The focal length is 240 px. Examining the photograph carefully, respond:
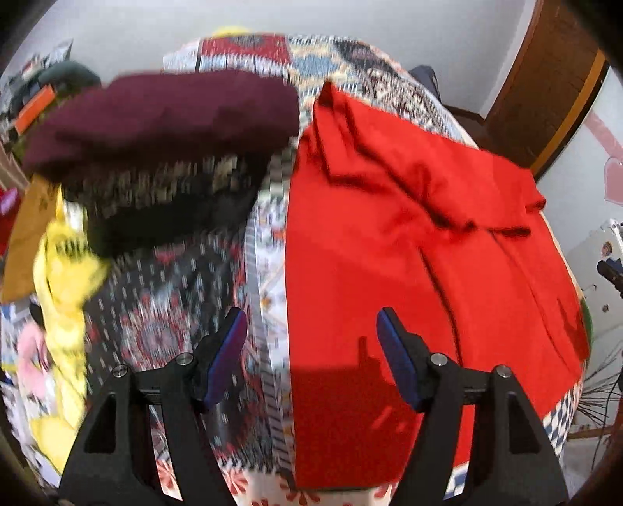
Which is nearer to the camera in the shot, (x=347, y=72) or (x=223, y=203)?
(x=223, y=203)

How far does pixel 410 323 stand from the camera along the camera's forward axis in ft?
0.557

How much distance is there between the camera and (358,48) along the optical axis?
1.760ft

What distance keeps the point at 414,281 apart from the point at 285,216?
148 mm

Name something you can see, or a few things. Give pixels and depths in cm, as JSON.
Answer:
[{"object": "folded maroon garment", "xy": [155, 121], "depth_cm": 13.8}, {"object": "large red garment", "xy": [409, 272], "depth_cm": 20.3}, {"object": "patchwork bedspread", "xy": [249, 272], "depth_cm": 22.0}]

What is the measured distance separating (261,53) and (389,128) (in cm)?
42.6

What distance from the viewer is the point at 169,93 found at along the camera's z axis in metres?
0.156

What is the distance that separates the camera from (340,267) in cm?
20.8

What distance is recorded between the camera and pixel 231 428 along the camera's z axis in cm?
16.6

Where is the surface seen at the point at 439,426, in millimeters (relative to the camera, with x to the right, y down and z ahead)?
(34, 47, 44)

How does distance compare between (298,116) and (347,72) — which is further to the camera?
(347,72)

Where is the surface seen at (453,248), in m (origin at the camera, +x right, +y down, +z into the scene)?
(0.145, -0.001, 0.217)

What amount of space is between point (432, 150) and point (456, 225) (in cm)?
17.7

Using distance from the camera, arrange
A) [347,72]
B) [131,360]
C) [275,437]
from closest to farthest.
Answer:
[275,437] → [131,360] → [347,72]

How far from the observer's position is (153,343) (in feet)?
0.637

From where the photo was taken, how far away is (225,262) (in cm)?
26.7

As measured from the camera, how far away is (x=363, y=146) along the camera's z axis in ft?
0.844

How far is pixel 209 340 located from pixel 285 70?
618mm
